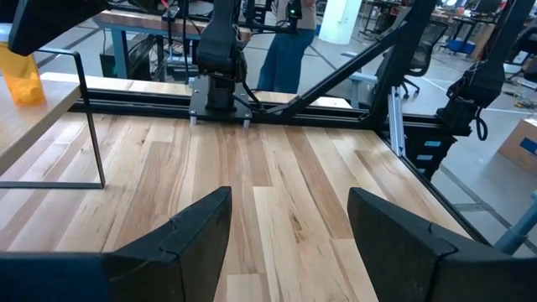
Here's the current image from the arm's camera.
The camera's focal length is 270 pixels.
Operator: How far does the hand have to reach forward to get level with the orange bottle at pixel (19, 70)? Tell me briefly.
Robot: The approach-axis offset between the TCP and the orange bottle at pixel (19, 70) is 14.0cm.
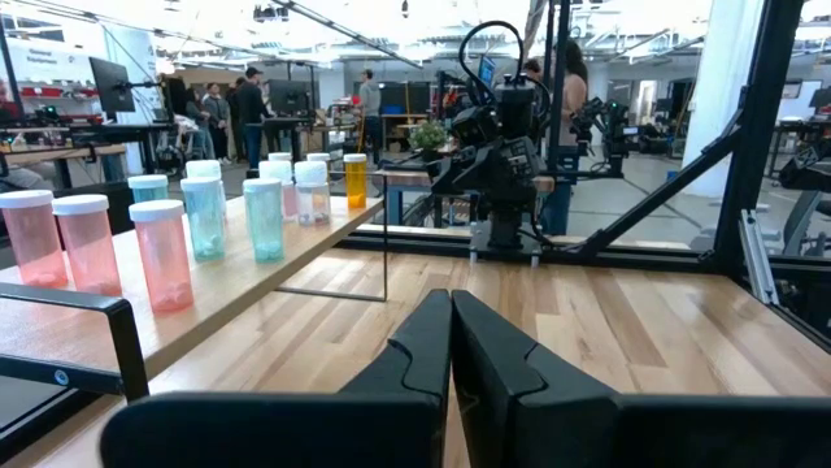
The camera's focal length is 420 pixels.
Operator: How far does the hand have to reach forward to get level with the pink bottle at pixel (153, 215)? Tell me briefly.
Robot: The approach-axis offset between the TCP and the pink bottle at pixel (153, 215) is 11.9cm.
